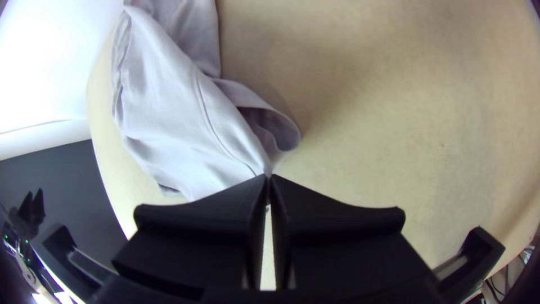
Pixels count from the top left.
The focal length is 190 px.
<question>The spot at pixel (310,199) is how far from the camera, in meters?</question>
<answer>0.063 m</answer>
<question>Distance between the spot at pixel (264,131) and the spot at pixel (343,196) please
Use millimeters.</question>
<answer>97 mm</answer>
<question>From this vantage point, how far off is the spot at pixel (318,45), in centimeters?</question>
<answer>15.5 cm</answer>
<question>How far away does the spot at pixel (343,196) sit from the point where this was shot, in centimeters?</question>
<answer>16.6 cm</answer>
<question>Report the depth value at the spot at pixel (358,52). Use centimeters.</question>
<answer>14.2 cm</answer>
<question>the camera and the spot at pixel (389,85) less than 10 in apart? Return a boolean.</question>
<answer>True</answer>
